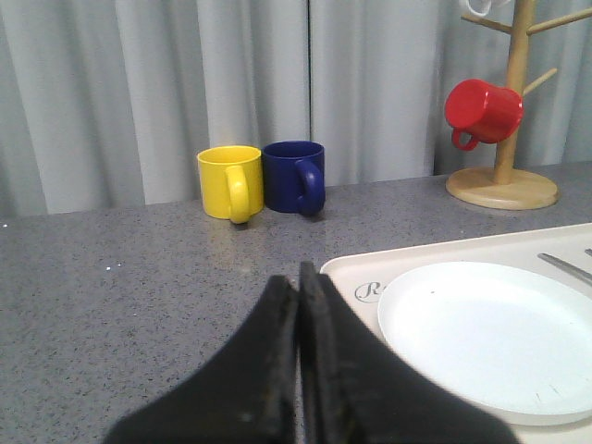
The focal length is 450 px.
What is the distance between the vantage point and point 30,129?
610mm

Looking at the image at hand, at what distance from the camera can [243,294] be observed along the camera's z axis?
0.450 meters

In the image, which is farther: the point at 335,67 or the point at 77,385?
the point at 335,67

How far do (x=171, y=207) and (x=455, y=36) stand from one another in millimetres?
492

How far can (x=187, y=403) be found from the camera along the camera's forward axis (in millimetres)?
62

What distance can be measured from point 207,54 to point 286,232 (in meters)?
0.267

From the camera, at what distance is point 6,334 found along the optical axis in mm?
408

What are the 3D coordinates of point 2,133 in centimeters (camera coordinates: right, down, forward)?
(-40.9, -9.4, 63.5)

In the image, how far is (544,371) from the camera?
0.337 m

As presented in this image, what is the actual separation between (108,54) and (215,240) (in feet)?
0.988

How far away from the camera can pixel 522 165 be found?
78.0cm

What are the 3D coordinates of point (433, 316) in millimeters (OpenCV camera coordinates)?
(121, 102, 403)

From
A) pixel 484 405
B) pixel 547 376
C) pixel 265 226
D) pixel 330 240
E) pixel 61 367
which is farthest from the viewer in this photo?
pixel 265 226

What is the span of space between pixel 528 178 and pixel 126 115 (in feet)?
1.967

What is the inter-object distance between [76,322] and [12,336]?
5.2 cm

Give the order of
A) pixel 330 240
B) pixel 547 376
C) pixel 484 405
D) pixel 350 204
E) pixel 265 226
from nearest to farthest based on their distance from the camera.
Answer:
pixel 484 405 → pixel 547 376 → pixel 330 240 → pixel 265 226 → pixel 350 204

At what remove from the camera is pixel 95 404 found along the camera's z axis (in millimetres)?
329

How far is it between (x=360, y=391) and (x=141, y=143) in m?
0.634

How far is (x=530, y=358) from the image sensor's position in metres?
0.350

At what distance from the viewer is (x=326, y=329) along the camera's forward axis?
8.7cm

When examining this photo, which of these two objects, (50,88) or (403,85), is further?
(403,85)

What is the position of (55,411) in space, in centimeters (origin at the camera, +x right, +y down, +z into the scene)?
(-17.2, 14.9, 32.5)

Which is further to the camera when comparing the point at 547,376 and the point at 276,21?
the point at 276,21
